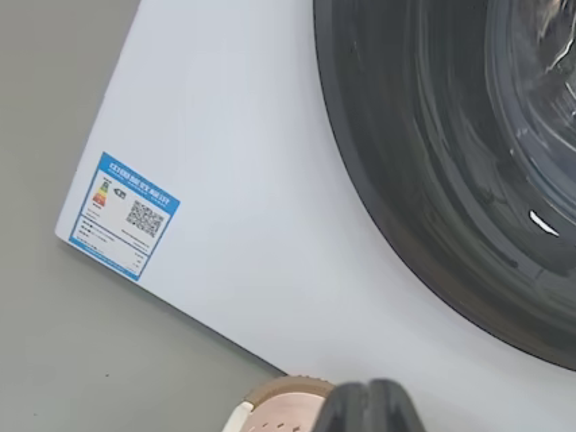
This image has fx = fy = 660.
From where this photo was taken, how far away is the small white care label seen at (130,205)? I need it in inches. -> 21.0 in.
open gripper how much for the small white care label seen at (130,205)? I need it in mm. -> 66 mm.
